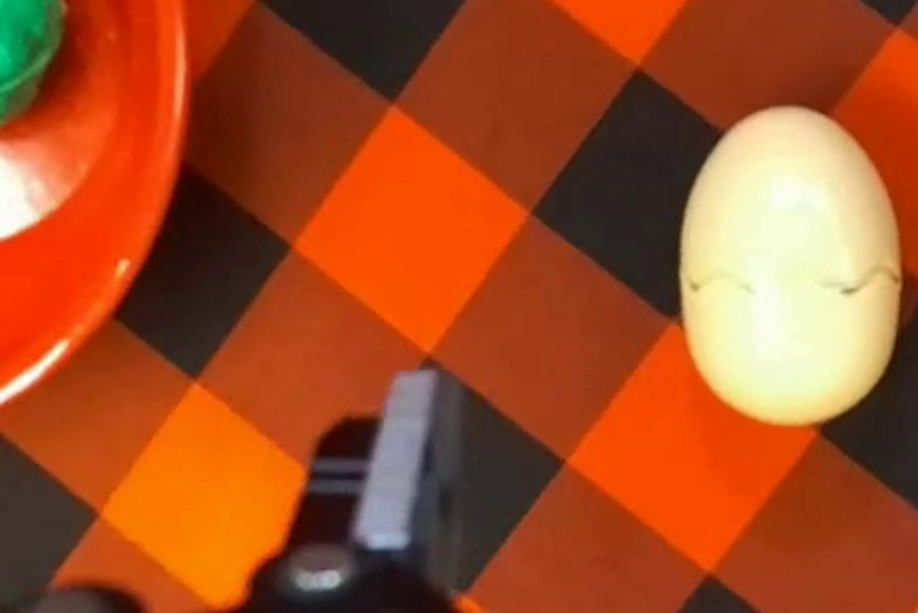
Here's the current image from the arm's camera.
Operator: Does the width of the egg at (793, 237) exceed 9 cm?
Robot: Nope
Operator: Longest side of the egg at (793, 237) — how long?
Robot: 6.4 cm
